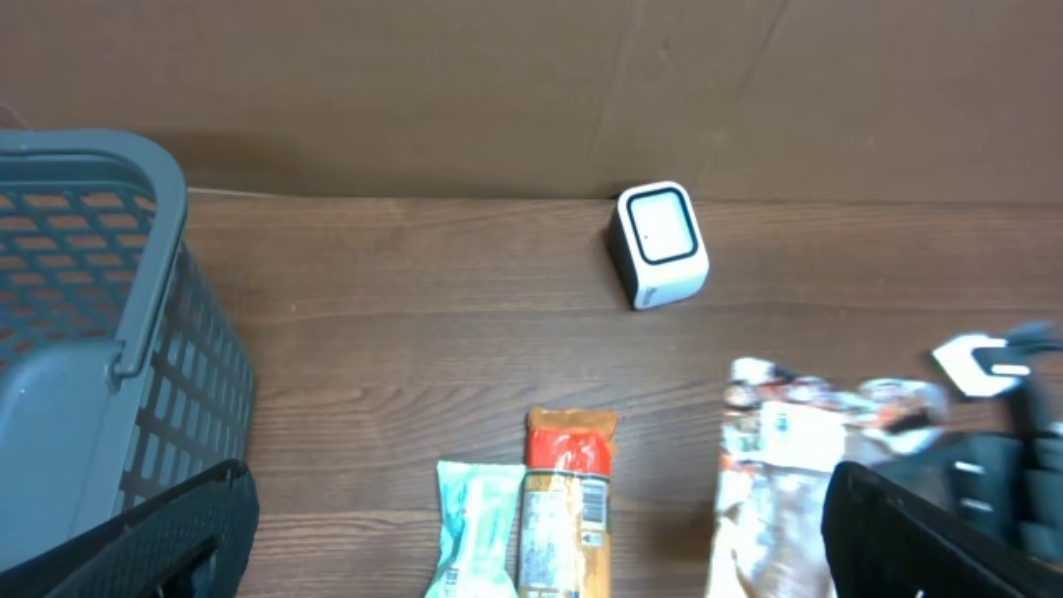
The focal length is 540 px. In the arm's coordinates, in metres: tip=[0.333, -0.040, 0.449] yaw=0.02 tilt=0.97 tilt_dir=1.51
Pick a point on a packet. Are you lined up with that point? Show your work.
Packet: pixel (567, 532)
Spot straight below the gripper: (475, 580)
Error right in the image ≈ 0.082 m
Error up in the image ≈ 0.040 m
Image right, in the arm's axes = (cos(yaw), sin(yaw)) = (cos(0.02), sin(0.02)) = (1.000, 0.020)
Image up, in the arm's axes = (-sin(yaw), cos(yaw)) = (-0.020, 1.000)
Move = error right × image right + error up × image up = 0.082 × (1.000, 0.020) + 0.040 × (-0.020, 1.000) = (0.081, 0.042) m
New position = tip + move = (0.333, -0.040) + (0.081, 0.042) = (0.414, 0.002) m
Distance to move = √(0.081² + 0.042²) = 0.091 m
Lined up (within 0.02 m)? 0.091 ≥ 0.02, so no
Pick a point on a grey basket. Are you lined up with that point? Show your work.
Grey basket: pixel (127, 381)
Spot straight below the gripper: (475, 580)
Error right in the image ≈ -0.205 m
Error up in the image ≈ 0.088 m
Image right, in the arm's axes = (cos(yaw), sin(yaw)) = (cos(0.02), sin(0.02)) = (1.000, 0.020)
Image up, in the arm's axes = (-sin(yaw), cos(yaw)) = (-0.020, 1.000)
Move = error right × image right + error up × image up = -0.205 × (1.000, 0.020) + 0.088 × (-0.020, 1.000) = (-0.207, 0.084) m
New position = tip + move = (0.333, -0.040) + (-0.207, 0.084) = (0.126, 0.044) m
Distance to move = √((-0.207)² + 0.084²) = 0.223 m
Lined up (within 0.02 m)? 0.223 ≥ 0.02, so no
